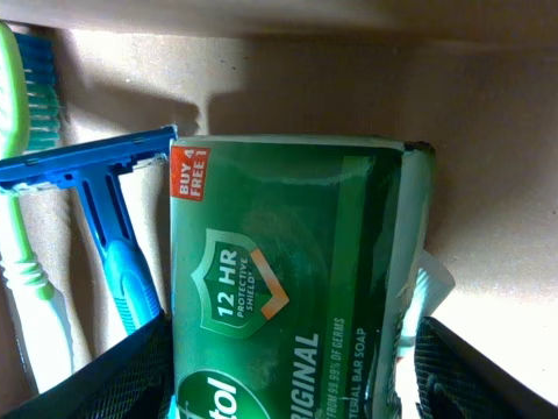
| sideways offset of the green toothbrush @ (11, 99) from fingertips | left 6 cm |
| finger alignment to the blue razor @ (85, 167) | left 5 cm, up 4 cm |
| wrist-cam vertical offset from the gripper's centerline to the green toothbrush @ (11, 99) | up 6 cm |
| finger alignment to the green Dettol soap pack @ (300, 208) | right 0 cm, up 4 cm |
| fingers to the blue razor @ (85, 167) forward along the approach axis | 1 cm |
